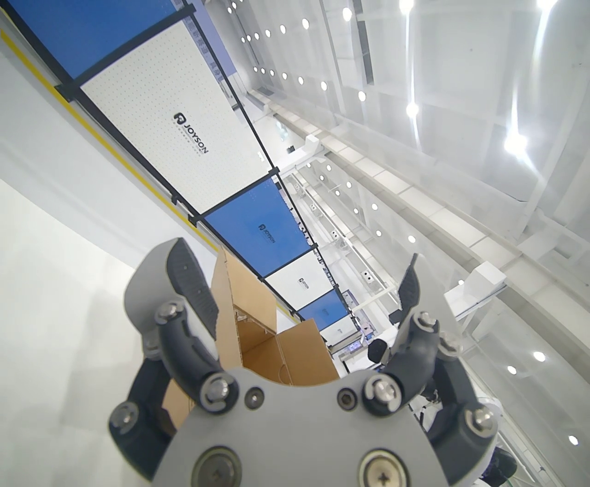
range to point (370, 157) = 10.3 m.
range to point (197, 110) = 2.0 m.
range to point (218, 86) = 1.9 m.
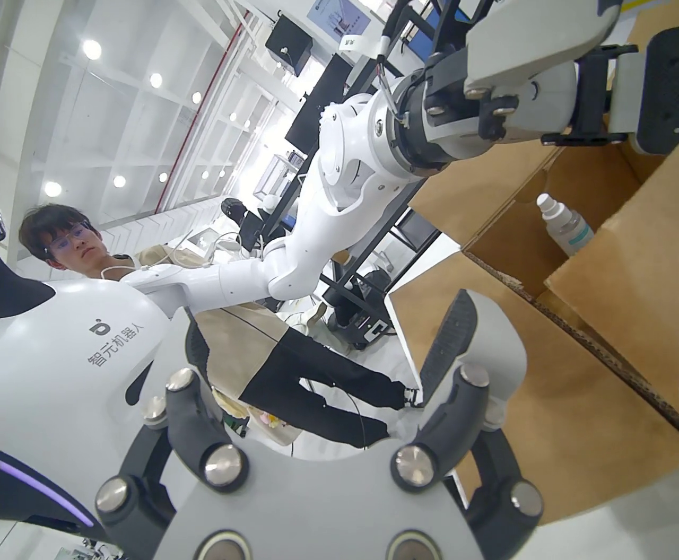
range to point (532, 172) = 0.3 m.
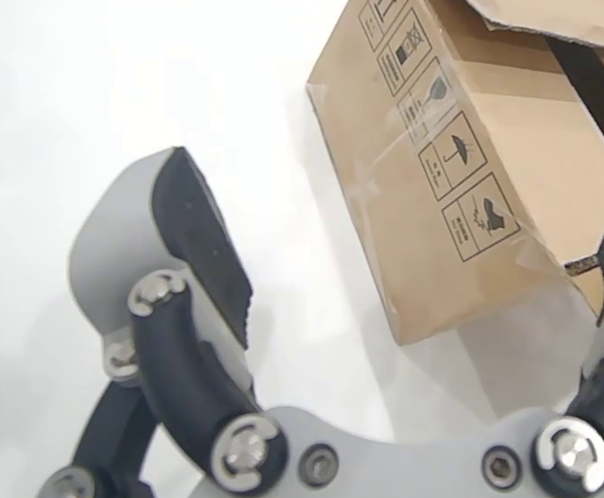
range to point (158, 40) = 0.4 m.
